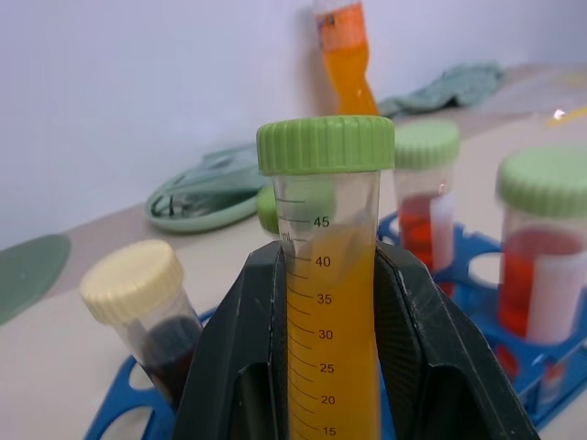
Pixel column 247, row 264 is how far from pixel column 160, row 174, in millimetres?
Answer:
~483 mm
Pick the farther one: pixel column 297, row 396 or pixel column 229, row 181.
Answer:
pixel column 229, row 181
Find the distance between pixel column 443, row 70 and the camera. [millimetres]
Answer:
~614 mm
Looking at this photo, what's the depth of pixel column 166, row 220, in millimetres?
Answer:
~416 mm
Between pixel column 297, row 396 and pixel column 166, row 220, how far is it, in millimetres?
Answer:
~353 mm
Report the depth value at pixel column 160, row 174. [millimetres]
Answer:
~526 mm
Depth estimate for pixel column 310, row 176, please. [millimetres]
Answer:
~80 mm
